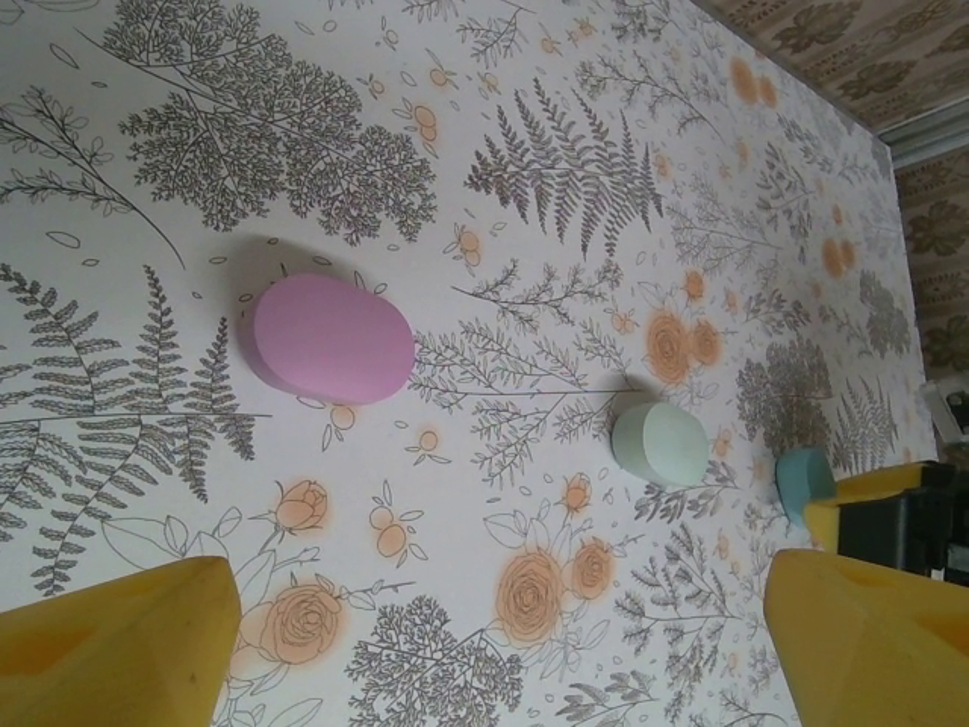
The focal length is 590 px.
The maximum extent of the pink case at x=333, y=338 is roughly 0.059m.
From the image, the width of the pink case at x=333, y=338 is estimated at 0.041m.
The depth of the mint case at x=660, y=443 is 0.303m.
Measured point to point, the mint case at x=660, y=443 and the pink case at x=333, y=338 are 0.181m apart.
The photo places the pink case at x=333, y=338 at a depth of 0.201m.
